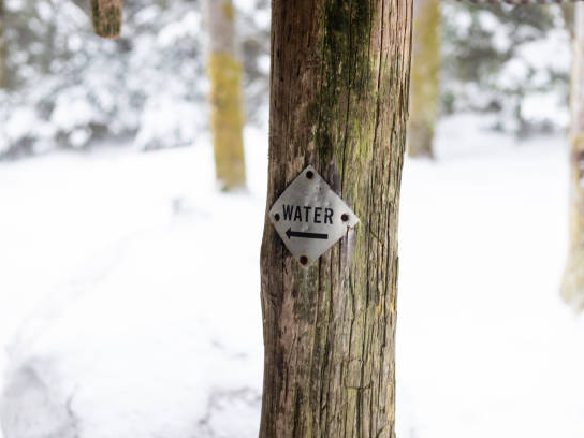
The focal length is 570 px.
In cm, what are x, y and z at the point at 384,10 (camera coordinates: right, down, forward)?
(28, -62, 169)

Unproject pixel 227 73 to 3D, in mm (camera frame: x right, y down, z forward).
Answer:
(-786, -1762, 6901)

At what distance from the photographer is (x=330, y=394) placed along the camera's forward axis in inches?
70.4

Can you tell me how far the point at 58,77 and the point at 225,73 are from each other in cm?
866

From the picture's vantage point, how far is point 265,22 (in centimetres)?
1240

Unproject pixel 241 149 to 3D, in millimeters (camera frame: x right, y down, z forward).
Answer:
(-631, -858, 7059)

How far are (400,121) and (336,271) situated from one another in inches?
20.1

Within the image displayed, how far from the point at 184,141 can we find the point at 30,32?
6.90m

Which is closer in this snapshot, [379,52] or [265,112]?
[379,52]

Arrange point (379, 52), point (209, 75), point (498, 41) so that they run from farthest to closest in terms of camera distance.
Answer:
point (498, 41), point (209, 75), point (379, 52)

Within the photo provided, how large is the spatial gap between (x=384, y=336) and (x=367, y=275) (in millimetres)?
221

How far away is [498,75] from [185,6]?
21.9 feet

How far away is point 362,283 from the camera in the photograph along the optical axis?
1769 millimetres

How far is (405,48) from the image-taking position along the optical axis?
1768 millimetres

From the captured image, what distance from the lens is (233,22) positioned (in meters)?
6.92

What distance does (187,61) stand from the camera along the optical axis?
44.4 feet

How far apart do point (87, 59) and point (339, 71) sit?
13.8 meters

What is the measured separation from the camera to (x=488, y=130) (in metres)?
13.1

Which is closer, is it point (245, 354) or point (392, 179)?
point (392, 179)

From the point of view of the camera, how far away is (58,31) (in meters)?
15.5

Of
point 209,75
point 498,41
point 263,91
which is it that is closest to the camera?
point 209,75

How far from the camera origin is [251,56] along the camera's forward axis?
14559 mm

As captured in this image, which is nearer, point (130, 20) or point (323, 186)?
point (323, 186)
